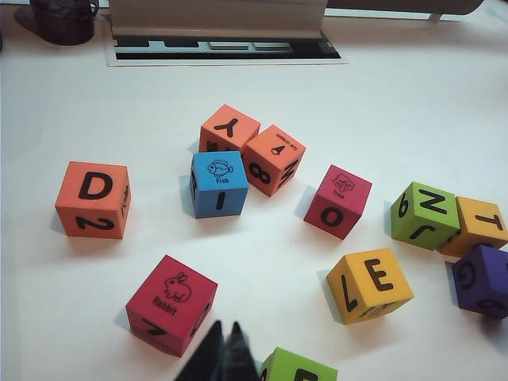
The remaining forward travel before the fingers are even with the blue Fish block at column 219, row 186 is 24.5 centimetres.
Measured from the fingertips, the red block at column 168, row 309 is 19.3 centimetres away.
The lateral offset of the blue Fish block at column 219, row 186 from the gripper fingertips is 3.4 centimetres left.
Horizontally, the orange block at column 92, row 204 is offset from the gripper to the left.
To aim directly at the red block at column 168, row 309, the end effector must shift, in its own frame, down.
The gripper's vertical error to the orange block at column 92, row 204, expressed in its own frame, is 8.1 centimetres down.
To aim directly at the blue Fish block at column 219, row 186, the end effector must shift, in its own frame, down.
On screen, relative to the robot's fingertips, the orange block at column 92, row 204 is higher.
